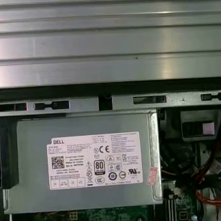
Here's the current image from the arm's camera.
### Estimate the actual length of the power-supply box near 85,161. Measure in cm.
10.9 cm.

### open gripper how much for the power-supply box near 85,161 in cm?
7.5 cm.

### How much distance separates the camera from the power-supply box near 85,161 in cm?
22.3 cm.

